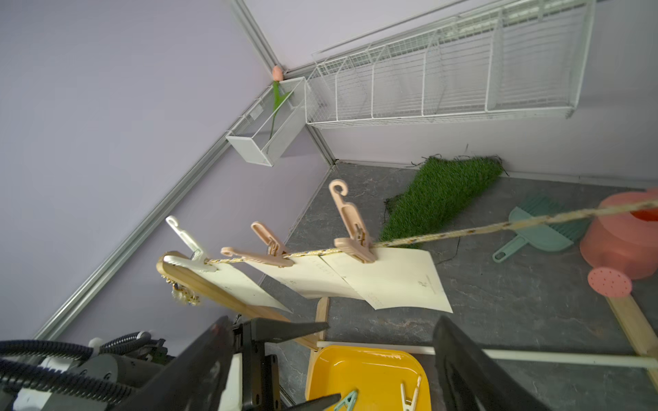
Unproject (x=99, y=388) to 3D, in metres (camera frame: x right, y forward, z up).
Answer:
(-0.194, 0.192, -0.147)

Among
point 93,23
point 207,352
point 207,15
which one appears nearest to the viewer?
point 207,352

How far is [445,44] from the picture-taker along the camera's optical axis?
18.45 inches

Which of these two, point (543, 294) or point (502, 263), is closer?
point (543, 294)

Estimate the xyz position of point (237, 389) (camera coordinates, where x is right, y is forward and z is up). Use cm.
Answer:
(-8.6, 21.2, -16.4)

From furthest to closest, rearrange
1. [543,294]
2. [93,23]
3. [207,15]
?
[207,15], [93,23], [543,294]

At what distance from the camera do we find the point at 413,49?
50.1cm

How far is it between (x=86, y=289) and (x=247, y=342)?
0.554m

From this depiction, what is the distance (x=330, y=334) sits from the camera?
0.597 meters

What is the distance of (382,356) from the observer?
486mm

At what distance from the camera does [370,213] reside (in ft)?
2.508

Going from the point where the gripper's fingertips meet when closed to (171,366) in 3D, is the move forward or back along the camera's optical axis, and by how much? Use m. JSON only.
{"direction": "back", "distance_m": 0.026}

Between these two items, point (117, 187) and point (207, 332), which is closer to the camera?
point (207, 332)

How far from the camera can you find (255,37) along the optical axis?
724mm

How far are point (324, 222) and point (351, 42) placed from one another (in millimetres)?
520

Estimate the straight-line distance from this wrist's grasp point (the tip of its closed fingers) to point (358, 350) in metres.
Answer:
0.473

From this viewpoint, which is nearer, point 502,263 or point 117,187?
point 502,263

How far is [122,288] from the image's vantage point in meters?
0.583

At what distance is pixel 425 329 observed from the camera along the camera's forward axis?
1.667ft

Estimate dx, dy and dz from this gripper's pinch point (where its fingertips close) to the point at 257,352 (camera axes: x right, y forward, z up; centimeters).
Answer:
(-7.6, 14.0, -9.5)

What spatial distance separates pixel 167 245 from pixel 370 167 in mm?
703

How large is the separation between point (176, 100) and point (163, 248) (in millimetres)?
377

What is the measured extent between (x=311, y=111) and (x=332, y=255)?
2.011ft

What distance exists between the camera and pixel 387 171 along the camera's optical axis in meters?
0.845

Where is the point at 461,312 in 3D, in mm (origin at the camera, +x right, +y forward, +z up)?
(282, 497, -226)

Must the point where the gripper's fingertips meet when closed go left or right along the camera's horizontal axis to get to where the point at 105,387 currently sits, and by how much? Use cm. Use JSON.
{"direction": "left", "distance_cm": 19.0}
